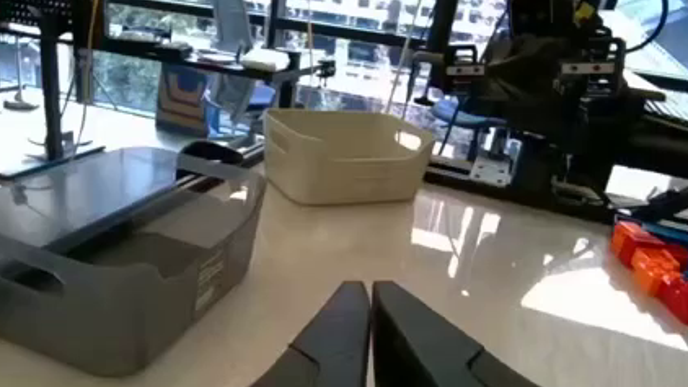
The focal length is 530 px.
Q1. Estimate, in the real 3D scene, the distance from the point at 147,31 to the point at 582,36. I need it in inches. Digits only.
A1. 92.4

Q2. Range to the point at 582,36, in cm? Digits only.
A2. 56.5

